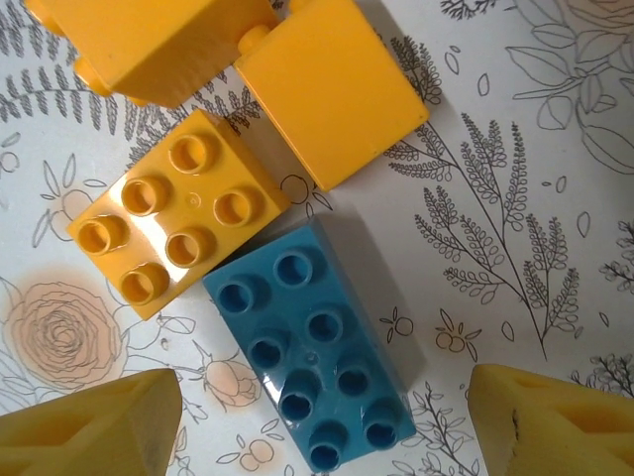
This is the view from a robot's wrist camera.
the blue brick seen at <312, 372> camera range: 10.0 cm
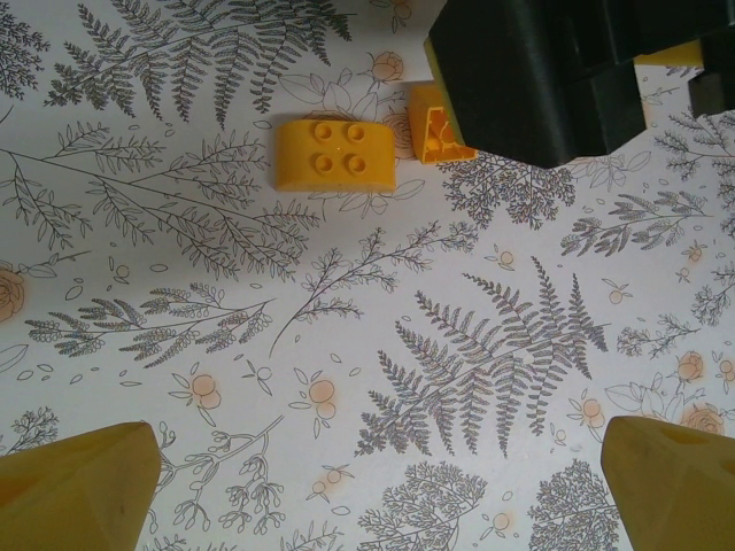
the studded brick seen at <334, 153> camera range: 22.0 cm
